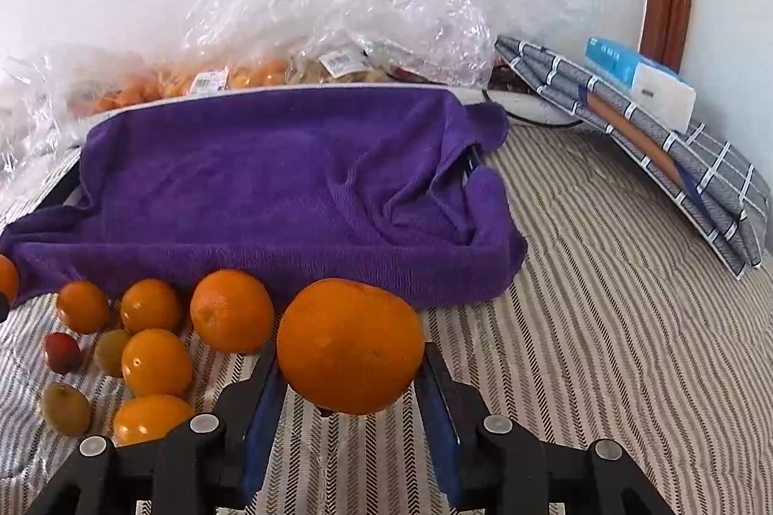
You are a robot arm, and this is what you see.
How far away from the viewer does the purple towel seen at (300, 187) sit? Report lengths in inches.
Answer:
I'd estimate 10.2 in.
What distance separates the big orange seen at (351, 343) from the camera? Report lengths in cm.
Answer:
The depth is 9.7 cm.
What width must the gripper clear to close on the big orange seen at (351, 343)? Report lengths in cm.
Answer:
Around 4.1 cm, I'd say.
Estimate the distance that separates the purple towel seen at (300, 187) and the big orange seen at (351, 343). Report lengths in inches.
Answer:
It comes to 7.1 in.
